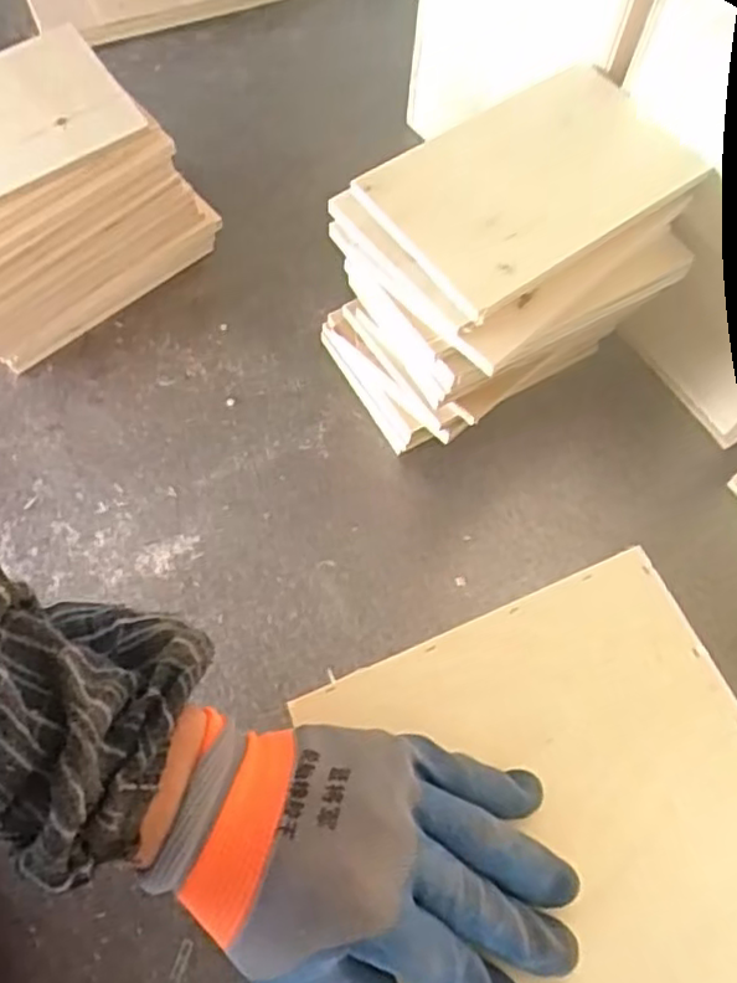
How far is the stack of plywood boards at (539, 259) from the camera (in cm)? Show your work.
Edges: (331, 356), (679, 142)
Actual size ≈ 27.8 cm
Size in the image = √((679 - 331)² + (356 - 142)²) = 409 px
Focal length ≈ 780 px
Distance from the camera = focal length × actual size / size in the image = 780 × 27.8 / 409 = 53.0 cm
